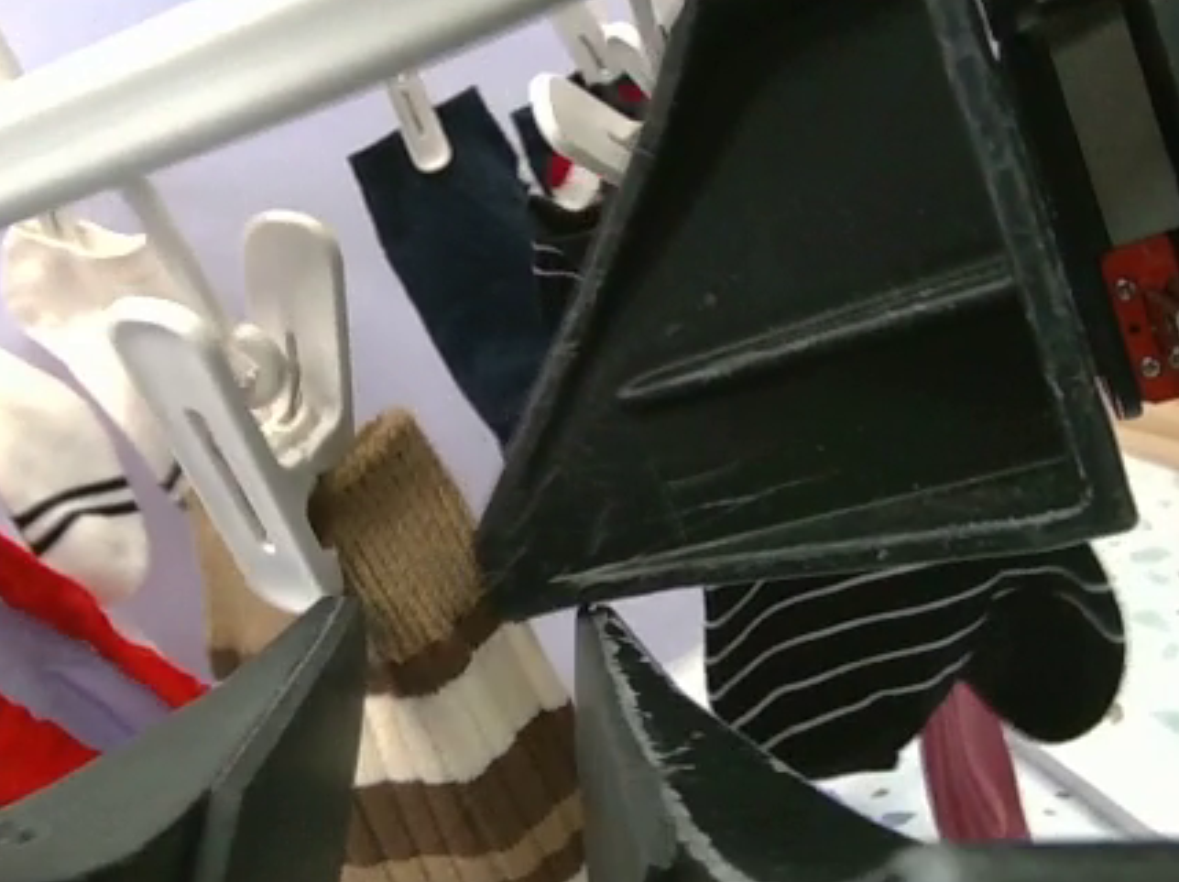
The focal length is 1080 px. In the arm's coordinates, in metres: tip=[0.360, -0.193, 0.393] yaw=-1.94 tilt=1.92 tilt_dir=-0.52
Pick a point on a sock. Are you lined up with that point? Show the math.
Sock: at (474, 729)
Going straight down, the gripper lands at: (466, 628)
Offset right in the picture ≈ -0.006 m
Offset up in the picture ≈ -0.001 m
Picture right, in the arm's axes = (cos(yaw), sin(yaw)) = (cos(-1.94), sin(-1.94)) = (-0.361, -0.933)
Picture up, in the arm's axes = (-sin(yaw), cos(yaw)) = (0.933, -0.361)
Move = offset right · picture right + offset up · picture up = -0.006 · (-0.361, -0.933) + (-0.001) · (0.933, -0.361) = (0.001, 0.006) m
New position = tip + move = (0.360, -0.193) + (0.001, 0.006) = (0.361, -0.187) m
Length of the move = √(0.001² + 0.006²) = 0.006 m
Lined up (within 0.02 m)? 0.006 < 0.02, so yes
